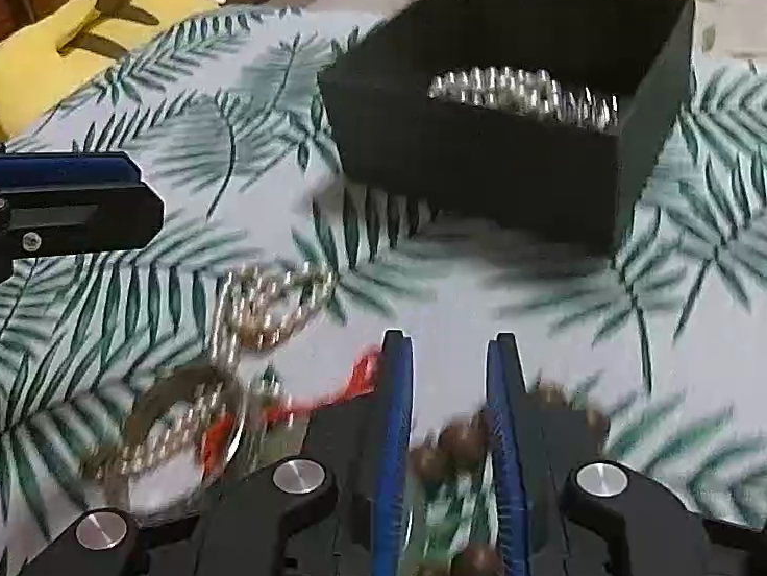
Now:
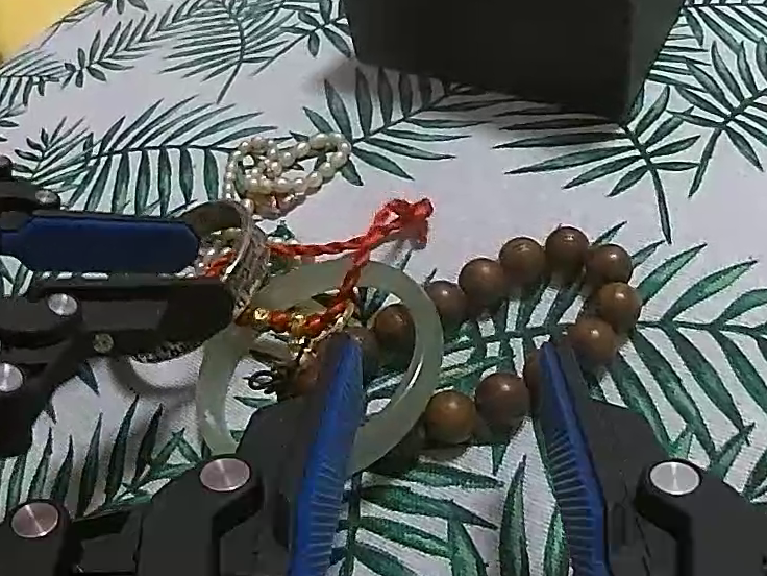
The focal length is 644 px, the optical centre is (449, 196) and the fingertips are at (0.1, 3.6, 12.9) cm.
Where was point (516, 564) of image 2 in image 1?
out of view
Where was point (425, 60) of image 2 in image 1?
[413, 186]
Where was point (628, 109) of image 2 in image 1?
[617, 239]
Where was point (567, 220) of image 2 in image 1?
[548, 372]
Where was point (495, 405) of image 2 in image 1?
out of view
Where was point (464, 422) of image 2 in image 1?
out of view
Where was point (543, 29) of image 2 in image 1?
[530, 168]
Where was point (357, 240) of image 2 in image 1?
[339, 394]
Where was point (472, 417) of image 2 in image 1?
out of view
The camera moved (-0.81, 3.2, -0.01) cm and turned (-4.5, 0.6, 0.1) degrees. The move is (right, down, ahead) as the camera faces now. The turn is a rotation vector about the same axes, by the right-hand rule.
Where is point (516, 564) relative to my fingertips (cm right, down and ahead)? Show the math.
In image 1: out of view, so can't triangulate
Depth by eye ≈ 12.9 cm
Right of the camera ≈ 1.5 cm
Down from the camera ≈ 8.4 cm
From the fingertips = (right, down, depth) − fingertips = (1.5, 8.4, 12.9) − (0.1, 3.6, 12.9) = (1.4, 4.8, 0.0) cm
Would closing now pinch that exact spot? no
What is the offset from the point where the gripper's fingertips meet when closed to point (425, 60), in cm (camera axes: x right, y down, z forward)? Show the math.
In image 1: (413, 186)
Lens distortion: small
Without the rotation = (413, 186) rotated by (4.5, -0.6, -0.1) degrees = (406, 135)
Disparity in y = 135 − 60 = 75 px
Pixels from centre = 135 − 196 = -61 px
Depth = (focal length × move down − pixels from centre × move ahead) / disparity = (644 × 3.2 − (-61) × (-0.01)) / 75 = (2060.8 − 0.61) / 75 = 2060.19 / 75 = 27.5 cm
Right of the camera = (x − centre x) × depth / focal length = (425 − 449) × 27.5 / 644 = -1.0 cm
Down from the camera = (y − centre y) × depth / focal length = (60 − 196) × 27.5 / 644 = -5.8 cm
From the fingertips = (right, down, depth) − fingertips = (-1.0, -5.8, 27.5) − (0.1, 3.6, 12.9) = (-1.1, -9.4, 14.6) cm
Would closing now pinch that exact spot? no
